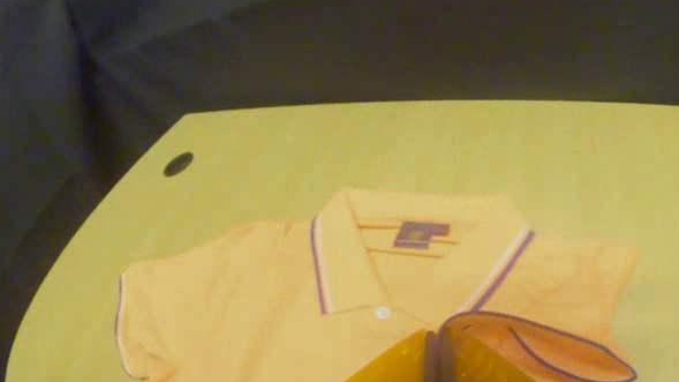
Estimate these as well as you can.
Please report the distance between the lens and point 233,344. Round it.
It's roughly 26cm from the lens.
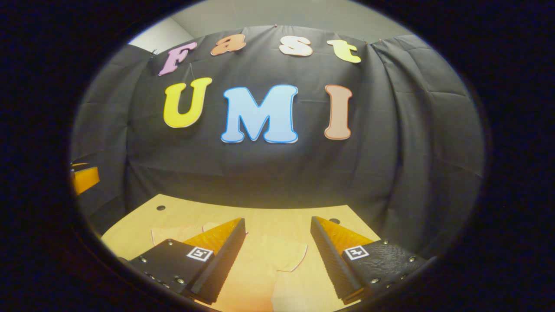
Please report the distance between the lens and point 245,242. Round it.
It's roughly 39cm from the lens.
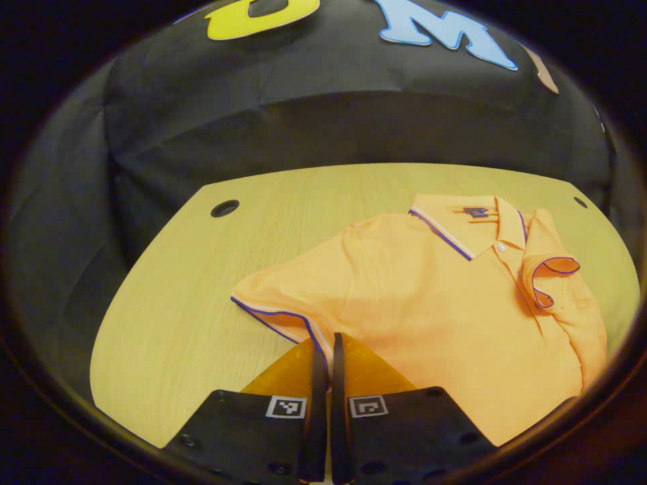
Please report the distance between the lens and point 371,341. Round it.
It's roughly 14cm from the lens.
